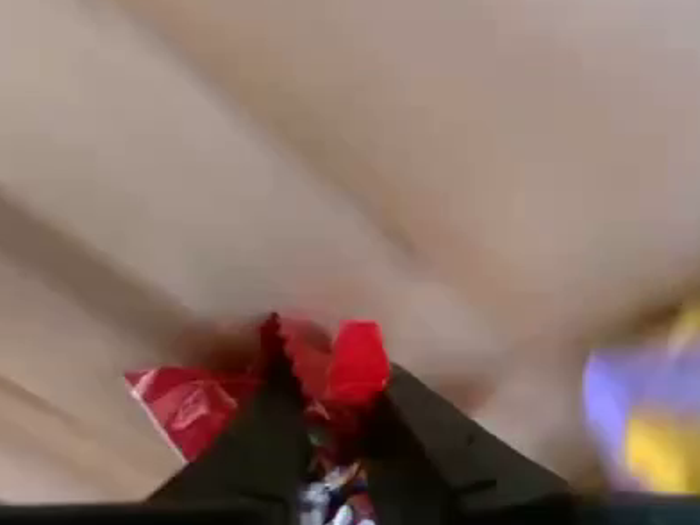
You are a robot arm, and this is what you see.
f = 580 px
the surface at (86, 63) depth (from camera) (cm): 7.3
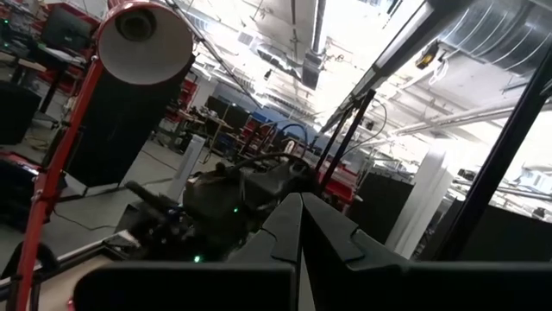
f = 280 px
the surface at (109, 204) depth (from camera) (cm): 273.0
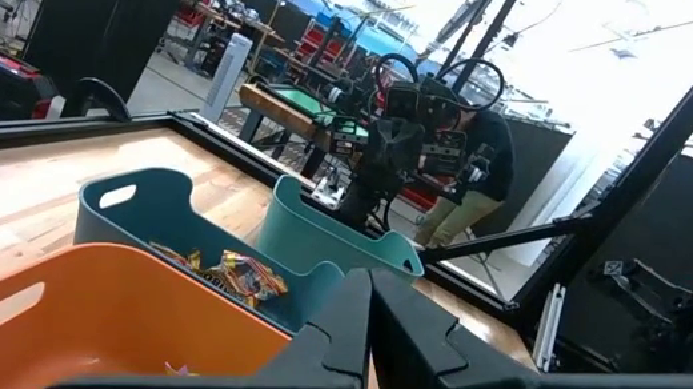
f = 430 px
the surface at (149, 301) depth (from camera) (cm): 25.7
